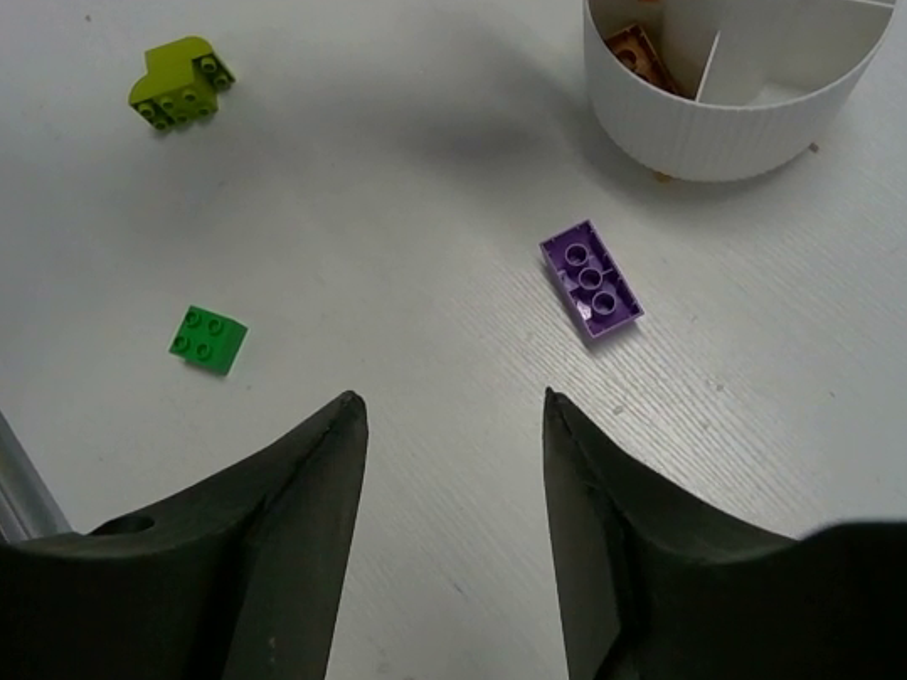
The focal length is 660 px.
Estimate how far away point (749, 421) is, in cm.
35.3
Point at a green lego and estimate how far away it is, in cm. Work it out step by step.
Pixel: (209, 337)
Edges: (180, 327), (236, 352)
Size in the image = √((236 - 180)² + (352 - 327)²) = 61 px
True size ≈ 3.6 cm
Depth = focal length · true size / size in the image = 660 · 3.6 / 61 = 39.0 cm
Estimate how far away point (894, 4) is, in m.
0.30
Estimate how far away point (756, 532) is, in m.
0.08
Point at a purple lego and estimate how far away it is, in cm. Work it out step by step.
Pixel: (599, 295)
Edges: (562, 235), (617, 328)
Size in the image = √((617 - 562)² + (328 - 235)²) = 108 px
True size ≈ 6.2 cm
Depth = focal length · true size / size in the image = 660 · 6.2 / 108 = 37.9 cm
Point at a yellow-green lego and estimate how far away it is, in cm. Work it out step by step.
Pixel: (180, 85)
Edges: (130, 99), (226, 67)
Size in the image = √((226 - 130)² + (99 - 67)²) = 101 px
True size ≈ 6.6 cm
Depth = focal length · true size / size in the image = 660 · 6.6 / 101 = 43.1 cm
